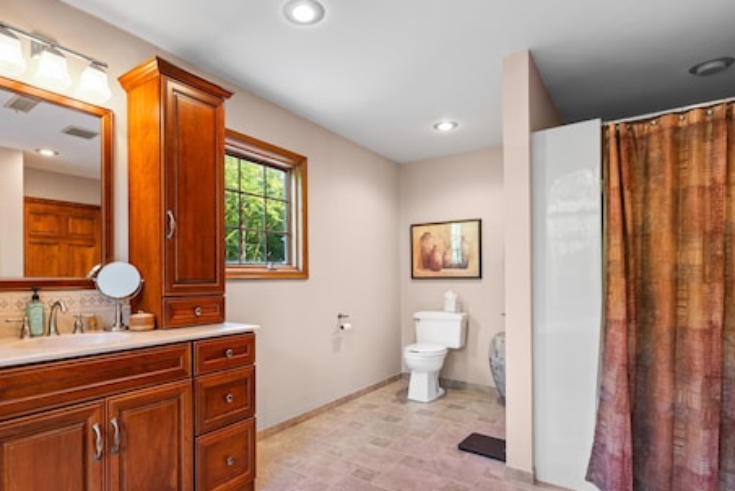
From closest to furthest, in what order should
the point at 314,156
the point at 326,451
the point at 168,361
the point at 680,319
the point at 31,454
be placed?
the point at 31,454
the point at 168,361
the point at 680,319
the point at 326,451
the point at 314,156

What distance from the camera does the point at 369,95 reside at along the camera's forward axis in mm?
3099

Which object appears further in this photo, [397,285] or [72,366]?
[397,285]

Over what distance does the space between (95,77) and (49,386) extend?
150 centimetres

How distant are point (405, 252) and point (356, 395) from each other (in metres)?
1.72

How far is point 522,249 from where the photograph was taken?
2527mm

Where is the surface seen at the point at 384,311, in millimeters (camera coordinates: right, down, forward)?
(155, 735, 4444)

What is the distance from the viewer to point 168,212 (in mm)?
1963

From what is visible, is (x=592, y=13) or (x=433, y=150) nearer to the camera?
(x=592, y=13)

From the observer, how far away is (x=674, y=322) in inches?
88.2

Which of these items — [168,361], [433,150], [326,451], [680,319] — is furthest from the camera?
[433,150]

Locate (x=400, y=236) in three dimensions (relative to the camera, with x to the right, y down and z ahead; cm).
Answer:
(35, -8, 481)

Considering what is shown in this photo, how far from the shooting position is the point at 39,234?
1730mm

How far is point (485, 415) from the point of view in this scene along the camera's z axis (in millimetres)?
3522

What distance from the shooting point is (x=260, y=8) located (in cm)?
206

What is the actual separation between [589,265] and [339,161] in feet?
7.45

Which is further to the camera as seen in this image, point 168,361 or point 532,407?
point 532,407

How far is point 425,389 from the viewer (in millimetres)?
3873

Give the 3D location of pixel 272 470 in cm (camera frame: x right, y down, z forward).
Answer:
(-60, 140, 236)

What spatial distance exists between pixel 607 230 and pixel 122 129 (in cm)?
267

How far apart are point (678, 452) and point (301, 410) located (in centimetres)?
234

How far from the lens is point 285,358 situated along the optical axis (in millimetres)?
3060

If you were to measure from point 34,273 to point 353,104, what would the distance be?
2.42 m
